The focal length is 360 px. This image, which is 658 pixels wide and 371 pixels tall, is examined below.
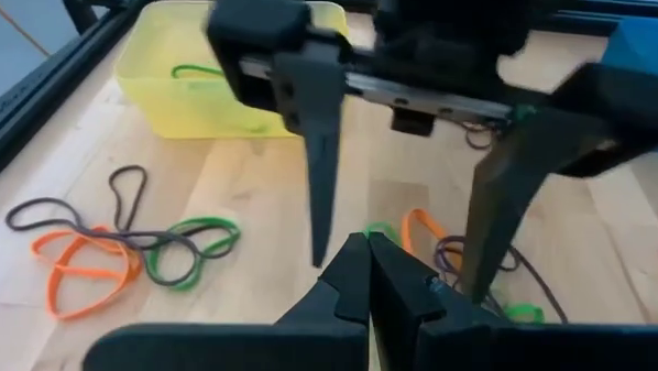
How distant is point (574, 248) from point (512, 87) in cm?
17.4

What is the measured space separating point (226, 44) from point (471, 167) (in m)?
0.238

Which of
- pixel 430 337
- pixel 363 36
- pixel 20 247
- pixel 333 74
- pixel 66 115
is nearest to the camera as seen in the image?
pixel 430 337

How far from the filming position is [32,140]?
1.031 feet

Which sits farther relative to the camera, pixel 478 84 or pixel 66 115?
pixel 66 115

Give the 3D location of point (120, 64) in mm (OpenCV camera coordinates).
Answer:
(-164, -95, 282)

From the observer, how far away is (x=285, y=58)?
138mm

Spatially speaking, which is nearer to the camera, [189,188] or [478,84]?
[478,84]

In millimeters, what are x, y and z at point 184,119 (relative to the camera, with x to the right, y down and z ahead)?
(-122, -56, 304)

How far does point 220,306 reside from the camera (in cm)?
22.9

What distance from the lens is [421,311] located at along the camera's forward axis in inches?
2.43

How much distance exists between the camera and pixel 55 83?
340 millimetres

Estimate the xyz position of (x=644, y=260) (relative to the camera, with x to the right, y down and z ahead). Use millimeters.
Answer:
(235, 56, 258)

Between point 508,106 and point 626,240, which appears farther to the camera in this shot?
point 626,240

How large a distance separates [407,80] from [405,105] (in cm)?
1.1

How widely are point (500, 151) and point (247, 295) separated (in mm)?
176

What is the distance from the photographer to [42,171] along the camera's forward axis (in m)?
0.294

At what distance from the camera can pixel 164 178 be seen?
0.959 feet

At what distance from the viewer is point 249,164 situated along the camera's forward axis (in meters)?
0.306

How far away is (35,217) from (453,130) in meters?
0.353

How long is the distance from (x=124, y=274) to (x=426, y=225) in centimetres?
21.4

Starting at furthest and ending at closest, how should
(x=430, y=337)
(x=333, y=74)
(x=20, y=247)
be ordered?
(x=20, y=247) → (x=333, y=74) → (x=430, y=337)

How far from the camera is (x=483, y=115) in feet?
0.510
